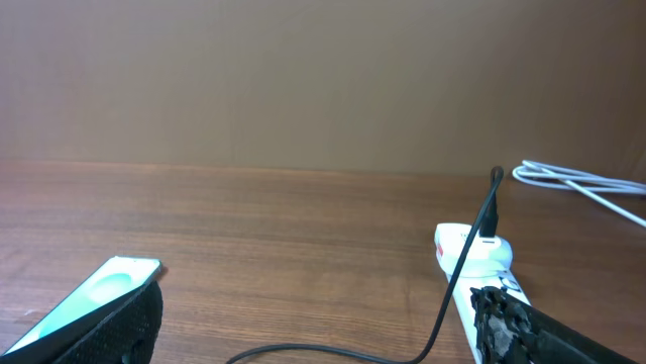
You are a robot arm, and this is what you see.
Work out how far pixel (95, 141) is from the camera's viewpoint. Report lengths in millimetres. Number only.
657
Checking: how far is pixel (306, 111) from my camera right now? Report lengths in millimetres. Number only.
598
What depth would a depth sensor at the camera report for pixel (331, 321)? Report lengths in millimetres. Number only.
318
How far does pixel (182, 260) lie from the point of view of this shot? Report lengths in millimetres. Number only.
398
